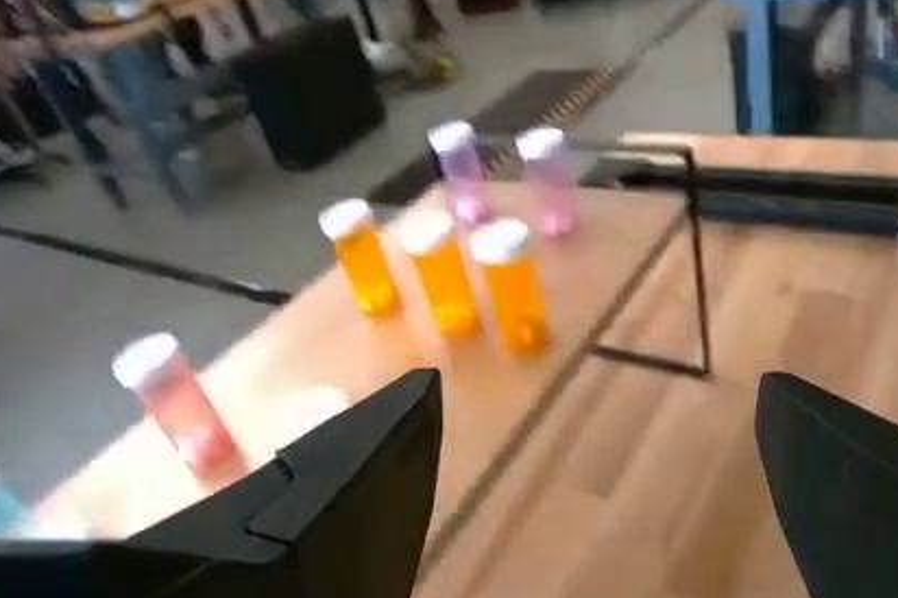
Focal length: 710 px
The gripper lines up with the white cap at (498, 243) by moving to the left.
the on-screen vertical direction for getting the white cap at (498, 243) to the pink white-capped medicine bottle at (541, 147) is up
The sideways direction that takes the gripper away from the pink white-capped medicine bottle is right.
